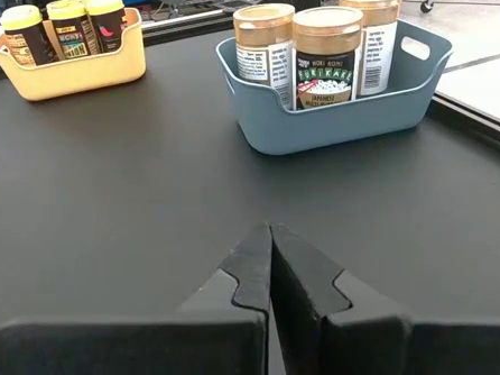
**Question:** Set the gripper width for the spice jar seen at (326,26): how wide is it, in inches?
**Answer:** Just about 2.1in.

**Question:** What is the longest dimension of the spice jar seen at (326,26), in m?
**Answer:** Probably 0.084m.

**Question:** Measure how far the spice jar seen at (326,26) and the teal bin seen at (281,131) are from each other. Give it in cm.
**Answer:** Roughly 9.2cm.

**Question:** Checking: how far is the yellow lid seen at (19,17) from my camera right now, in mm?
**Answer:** Somewhere near 463mm.

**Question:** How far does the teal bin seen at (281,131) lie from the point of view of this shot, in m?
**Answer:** Around 0.319m.

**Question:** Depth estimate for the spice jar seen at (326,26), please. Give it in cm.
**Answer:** The spice jar seen at (326,26) sits about 28.5cm away.

